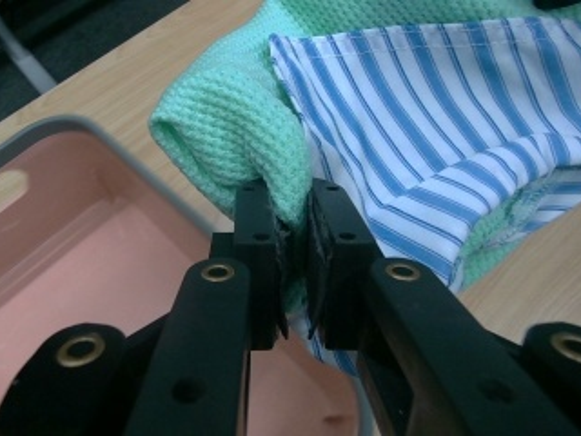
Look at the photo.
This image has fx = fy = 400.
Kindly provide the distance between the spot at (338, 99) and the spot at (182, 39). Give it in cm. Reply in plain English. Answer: Approximately 37.0 centimeters.
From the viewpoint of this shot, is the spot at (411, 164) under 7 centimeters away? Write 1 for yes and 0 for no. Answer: 0
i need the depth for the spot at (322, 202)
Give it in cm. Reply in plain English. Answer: Roughly 9.3 centimeters from the viewpoint.
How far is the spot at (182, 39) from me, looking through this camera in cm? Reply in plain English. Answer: It's 42.2 centimeters away.
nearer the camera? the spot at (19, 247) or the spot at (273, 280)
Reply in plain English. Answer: That's the spot at (273, 280).
